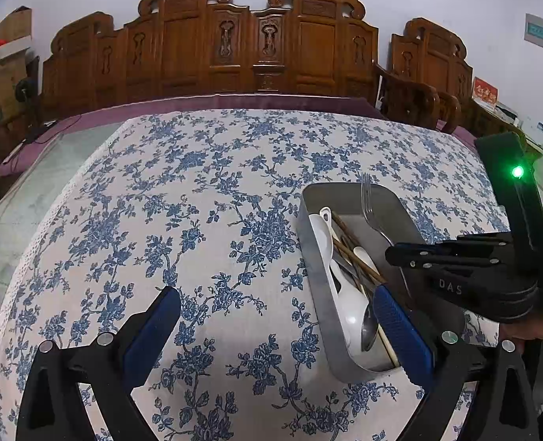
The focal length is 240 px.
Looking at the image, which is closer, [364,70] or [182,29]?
[182,29]

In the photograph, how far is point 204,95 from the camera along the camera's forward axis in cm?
108.3

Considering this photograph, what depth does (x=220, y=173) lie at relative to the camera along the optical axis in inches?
14.77

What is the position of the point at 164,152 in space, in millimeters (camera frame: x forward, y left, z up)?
(418, 203, 128)

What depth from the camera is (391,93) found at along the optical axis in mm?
940

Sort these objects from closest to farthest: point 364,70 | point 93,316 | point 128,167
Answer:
point 93,316 → point 128,167 → point 364,70

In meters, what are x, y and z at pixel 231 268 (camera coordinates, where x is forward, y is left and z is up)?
(0.249, 0.042, -0.050)

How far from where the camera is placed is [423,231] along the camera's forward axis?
0.303m

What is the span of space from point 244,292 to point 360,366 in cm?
13.2

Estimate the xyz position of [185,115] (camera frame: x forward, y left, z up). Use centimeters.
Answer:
(54.1, 21.7, 26.1)

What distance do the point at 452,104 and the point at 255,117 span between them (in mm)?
785

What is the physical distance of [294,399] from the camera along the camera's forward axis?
15.7cm

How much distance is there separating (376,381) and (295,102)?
3.534 ft

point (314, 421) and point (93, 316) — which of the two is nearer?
point (314, 421)

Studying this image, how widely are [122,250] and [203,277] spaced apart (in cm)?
11.4

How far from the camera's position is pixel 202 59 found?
1.001 meters

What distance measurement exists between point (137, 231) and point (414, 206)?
16.04 inches

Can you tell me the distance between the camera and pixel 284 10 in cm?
89.6

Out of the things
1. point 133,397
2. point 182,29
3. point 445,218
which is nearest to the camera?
point 133,397

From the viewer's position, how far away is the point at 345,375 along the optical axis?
0.508ft

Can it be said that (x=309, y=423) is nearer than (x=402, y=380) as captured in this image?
Yes

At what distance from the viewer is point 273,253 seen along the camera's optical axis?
10.48 inches

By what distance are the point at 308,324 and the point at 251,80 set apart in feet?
3.911
